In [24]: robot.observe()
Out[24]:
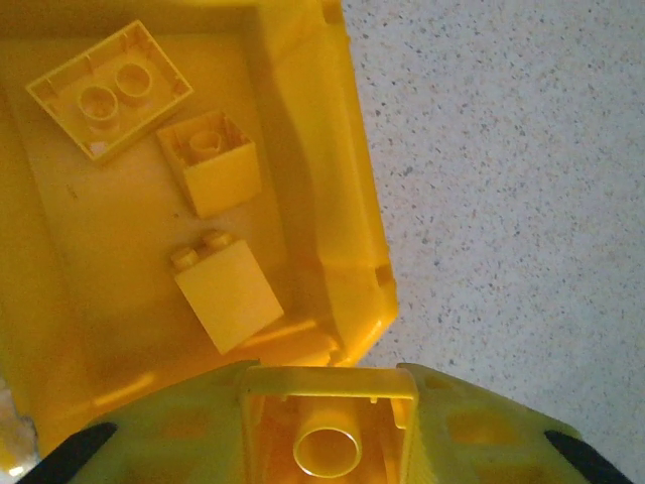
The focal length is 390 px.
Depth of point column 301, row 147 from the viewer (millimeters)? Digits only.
159
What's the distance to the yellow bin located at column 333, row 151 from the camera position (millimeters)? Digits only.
138
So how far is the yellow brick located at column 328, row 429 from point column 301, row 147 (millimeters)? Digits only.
111
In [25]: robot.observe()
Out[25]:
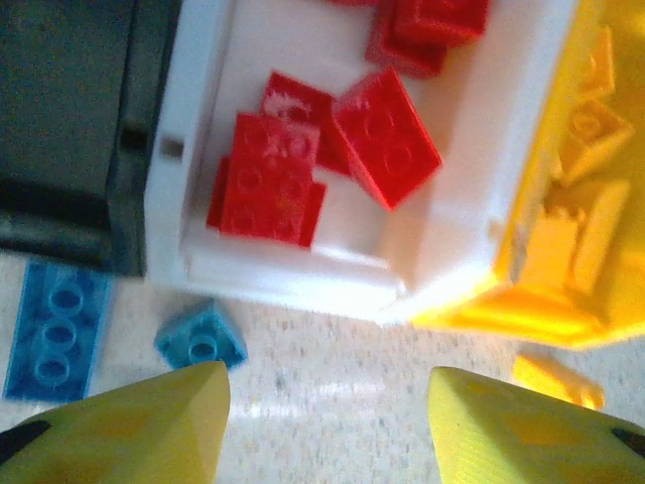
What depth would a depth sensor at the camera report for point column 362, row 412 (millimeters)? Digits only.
237
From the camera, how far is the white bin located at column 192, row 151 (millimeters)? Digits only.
113
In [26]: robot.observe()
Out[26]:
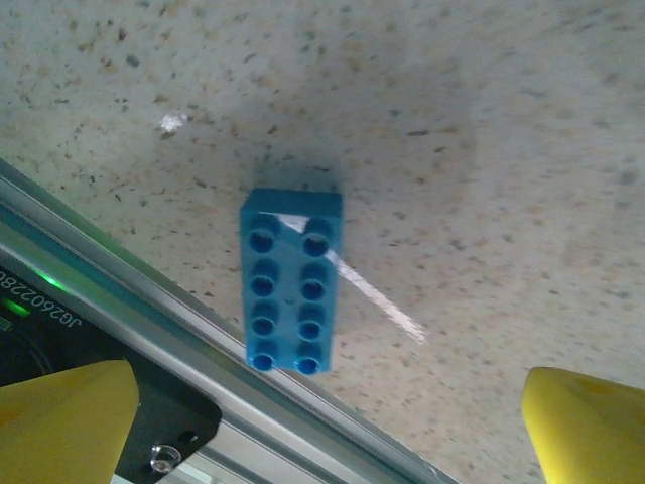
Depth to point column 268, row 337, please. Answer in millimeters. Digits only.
139
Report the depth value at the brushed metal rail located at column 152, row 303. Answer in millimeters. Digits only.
164
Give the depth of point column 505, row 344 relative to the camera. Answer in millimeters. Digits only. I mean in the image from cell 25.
254
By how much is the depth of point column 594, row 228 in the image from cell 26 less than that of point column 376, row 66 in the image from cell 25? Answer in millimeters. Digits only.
58
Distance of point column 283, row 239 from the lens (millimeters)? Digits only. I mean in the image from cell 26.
121
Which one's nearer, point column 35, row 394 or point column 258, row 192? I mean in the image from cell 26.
point column 35, row 394
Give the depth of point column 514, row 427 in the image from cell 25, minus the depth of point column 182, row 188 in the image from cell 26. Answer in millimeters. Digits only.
-70
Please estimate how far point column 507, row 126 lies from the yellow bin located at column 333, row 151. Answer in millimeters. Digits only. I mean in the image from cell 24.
183
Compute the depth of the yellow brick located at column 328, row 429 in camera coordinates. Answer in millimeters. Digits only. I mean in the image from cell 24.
77
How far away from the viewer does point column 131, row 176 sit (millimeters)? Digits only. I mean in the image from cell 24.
170
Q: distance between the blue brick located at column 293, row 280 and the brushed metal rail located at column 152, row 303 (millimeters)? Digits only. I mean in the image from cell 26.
72
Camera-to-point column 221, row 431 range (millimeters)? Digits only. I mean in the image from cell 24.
62
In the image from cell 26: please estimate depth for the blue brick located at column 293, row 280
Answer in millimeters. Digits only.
129
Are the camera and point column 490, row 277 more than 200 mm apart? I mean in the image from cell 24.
Yes
